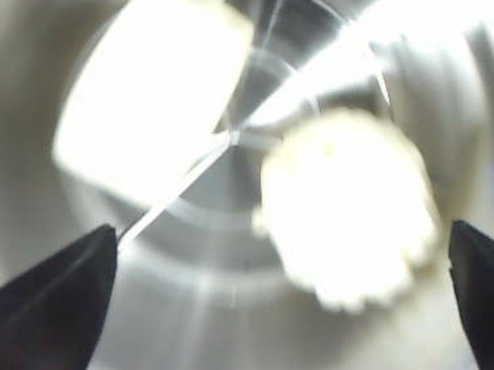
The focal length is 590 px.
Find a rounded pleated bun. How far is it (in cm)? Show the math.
Pixel: (353, 209)
Edge pixels: (299, 126), (401, 293)
Apparent span = sqrt((401 - 299)**2 + (293 - 126)**2) = 196 px
Physical span ~ 5.5 cm
Depth = focal length * physical span / apparent span = 590 * 5.5 / 196 = 16.6 cm
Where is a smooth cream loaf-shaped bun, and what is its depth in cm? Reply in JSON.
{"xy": [151, 92], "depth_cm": 15.3}
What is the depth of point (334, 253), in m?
0.17
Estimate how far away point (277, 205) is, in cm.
17.8
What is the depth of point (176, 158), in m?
0.16
